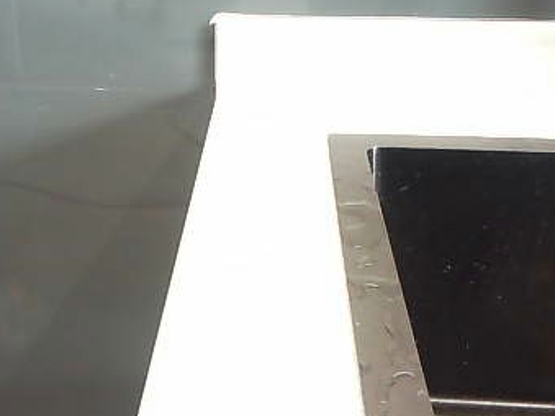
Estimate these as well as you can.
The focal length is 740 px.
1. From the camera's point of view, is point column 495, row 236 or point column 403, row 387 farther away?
Point column 495, row 236.
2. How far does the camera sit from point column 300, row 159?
482mm.
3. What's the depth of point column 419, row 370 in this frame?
292mm.
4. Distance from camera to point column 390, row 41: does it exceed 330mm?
Yes.
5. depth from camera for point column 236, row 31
604mm.
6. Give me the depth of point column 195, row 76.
624mm.
